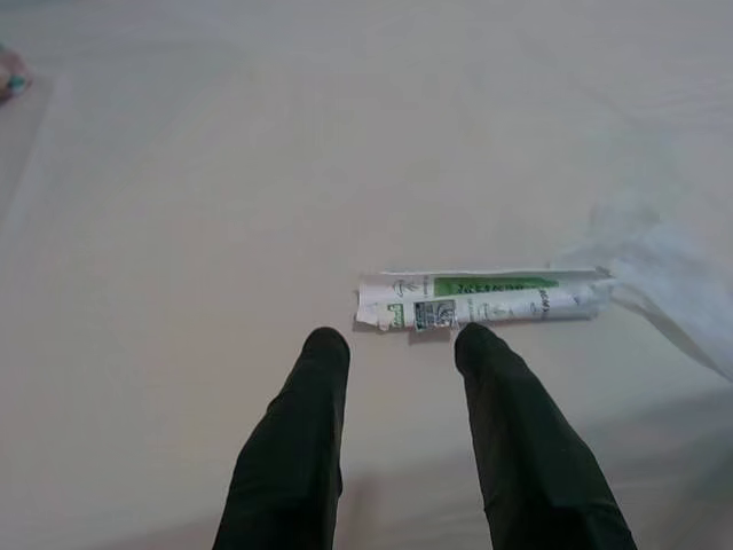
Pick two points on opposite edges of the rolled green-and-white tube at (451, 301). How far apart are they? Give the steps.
Real size ≈ 14.5 cm
Opposite edges: (357, 303), (608, 298)
Apparent size = √((608 - 357)² + (303 - 298)²) = 251 px
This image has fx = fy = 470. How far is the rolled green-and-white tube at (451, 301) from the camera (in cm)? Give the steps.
Distance from the camera = focal length × real size / apparent size = 470 × 14.5 / 251 = 27.2 cm
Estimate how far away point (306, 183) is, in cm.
37.6
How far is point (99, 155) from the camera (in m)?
0.44
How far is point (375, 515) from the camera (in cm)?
23.9
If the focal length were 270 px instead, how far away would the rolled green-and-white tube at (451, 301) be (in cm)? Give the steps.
Distance from the camera = focal length × real size / apparent size = 270 × 14.5 / 251 = 15.6 cm
